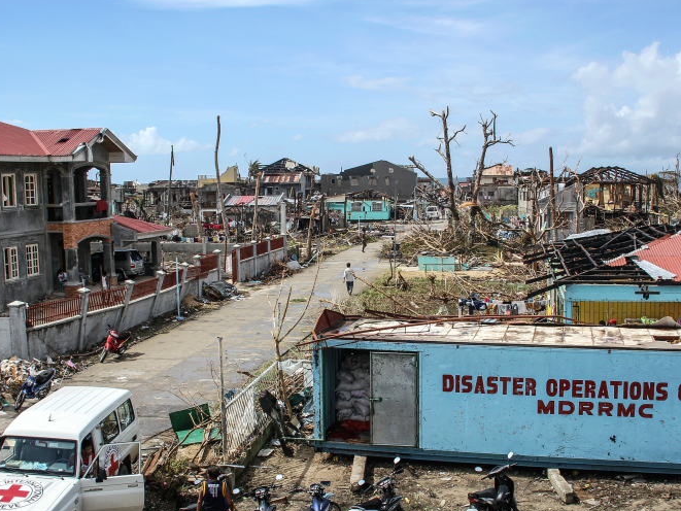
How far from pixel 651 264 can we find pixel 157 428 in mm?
11253

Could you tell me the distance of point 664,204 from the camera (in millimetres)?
52641

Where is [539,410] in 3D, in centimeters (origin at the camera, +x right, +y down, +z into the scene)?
(305, 238, 1025)

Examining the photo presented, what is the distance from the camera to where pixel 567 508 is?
9349mm

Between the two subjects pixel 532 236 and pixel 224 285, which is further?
pixel 532 236

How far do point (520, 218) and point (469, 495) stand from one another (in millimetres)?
45646

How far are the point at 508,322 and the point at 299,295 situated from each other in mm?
17752

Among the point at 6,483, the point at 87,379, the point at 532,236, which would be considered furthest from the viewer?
the point at 532,236

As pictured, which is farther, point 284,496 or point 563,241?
point 563,241

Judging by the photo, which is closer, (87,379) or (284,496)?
(284,496)

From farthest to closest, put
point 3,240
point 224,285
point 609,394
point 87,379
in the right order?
point 224,285, point 3,240, point 87,379, point 609,394

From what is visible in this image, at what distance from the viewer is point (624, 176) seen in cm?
3842

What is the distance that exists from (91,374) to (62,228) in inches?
353

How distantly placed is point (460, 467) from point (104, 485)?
5465 mm

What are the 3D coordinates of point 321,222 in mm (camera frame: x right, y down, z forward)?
(-1570, -2836, 58272)

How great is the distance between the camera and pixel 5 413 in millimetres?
14451

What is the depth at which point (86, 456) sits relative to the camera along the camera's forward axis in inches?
340

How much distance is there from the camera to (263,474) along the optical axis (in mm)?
10809

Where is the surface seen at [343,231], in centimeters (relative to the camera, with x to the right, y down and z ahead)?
(29, -210, 5979)

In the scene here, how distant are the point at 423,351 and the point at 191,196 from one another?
170 ft

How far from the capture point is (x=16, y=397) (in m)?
15.4

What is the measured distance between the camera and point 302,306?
26.5 m

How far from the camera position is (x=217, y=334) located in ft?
73.1
